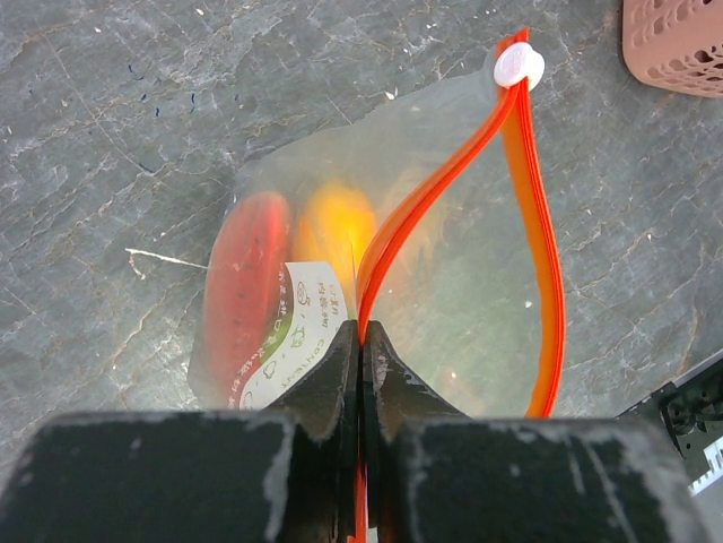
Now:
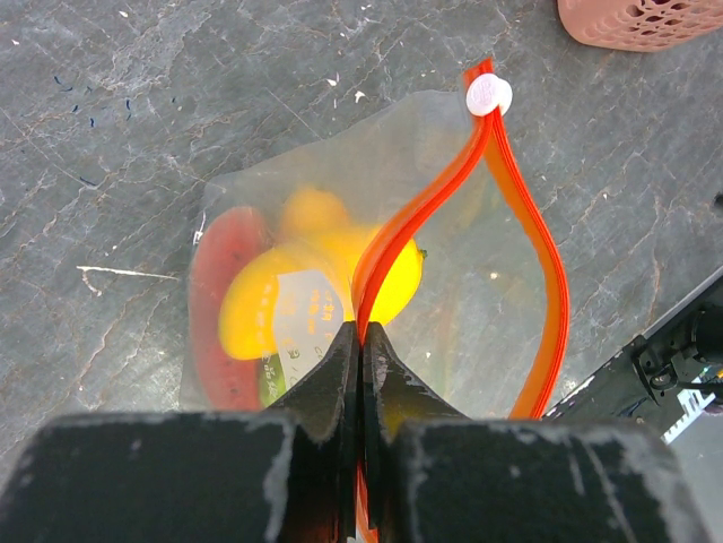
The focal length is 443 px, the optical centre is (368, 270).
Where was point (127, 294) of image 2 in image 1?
[168, 281]
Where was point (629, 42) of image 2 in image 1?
[692, 86]
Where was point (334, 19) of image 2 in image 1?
[399, 35]
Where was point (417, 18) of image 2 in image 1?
[480, 41]
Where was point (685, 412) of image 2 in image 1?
[710, 468]
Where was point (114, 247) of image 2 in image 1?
[163, 233]
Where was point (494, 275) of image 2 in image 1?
[528, 303]
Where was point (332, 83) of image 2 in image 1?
[390, 96]
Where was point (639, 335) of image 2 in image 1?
[670, 382]
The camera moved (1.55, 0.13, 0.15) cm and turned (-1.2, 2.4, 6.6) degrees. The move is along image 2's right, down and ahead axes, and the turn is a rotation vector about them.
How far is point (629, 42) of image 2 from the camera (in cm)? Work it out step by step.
Match in image 1: (692, 86)
Lens distortion: small
Without the rotation = (692, 86) rotated by (1.2, -2.4, -6.6) degrees = (644, 46)
Shift in x = 644 - 629 = 15 px
Pixels from centre = 644 - 368 = 276 px
Depth = (focal length * move right - pixels from centre * move ahead) / shift = (443 * 1.55 - 276 * 0.15) / 15 = (686.65 - 41.4) / 15 = 645.25 / 15 = 43.0 cm
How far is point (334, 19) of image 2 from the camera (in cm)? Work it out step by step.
Match in image 1: (399, 35)
Lens distortion: small
Without the rotation = (399, 35) rotated by (1.2, -2.4, -6.6) degrees = (353, 22)
Shift in x = 353 - 334 = 19 px
Pixels from centre = 353 - 368 = -15 px
Depth = (focal length * move right - pixels from centre * move ahead) / shift = (443 * 1.55 - (-15) * 0.15) / 19 = (686.65 - (-2.25)) / 19 = 688.9 / 19 = 36.3 cm
